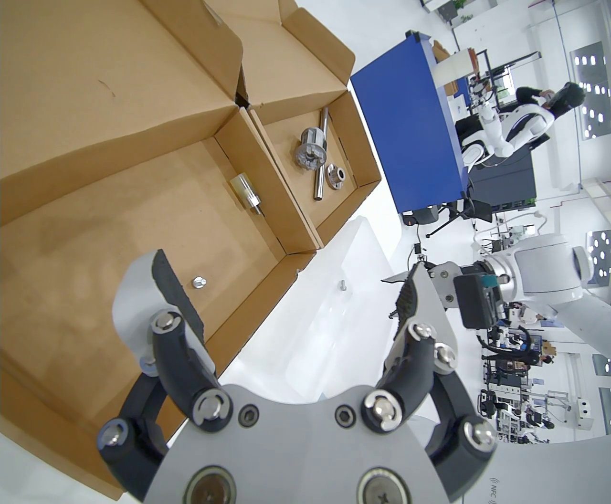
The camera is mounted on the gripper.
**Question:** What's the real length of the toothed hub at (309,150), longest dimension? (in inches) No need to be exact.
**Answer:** 3

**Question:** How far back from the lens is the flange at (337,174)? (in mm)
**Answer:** 490

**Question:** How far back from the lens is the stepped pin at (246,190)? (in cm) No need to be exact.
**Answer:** 31

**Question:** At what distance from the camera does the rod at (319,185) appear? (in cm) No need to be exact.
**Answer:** 45

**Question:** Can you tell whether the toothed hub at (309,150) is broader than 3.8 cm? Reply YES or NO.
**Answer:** YES.

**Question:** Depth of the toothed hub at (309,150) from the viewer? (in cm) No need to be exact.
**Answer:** 39

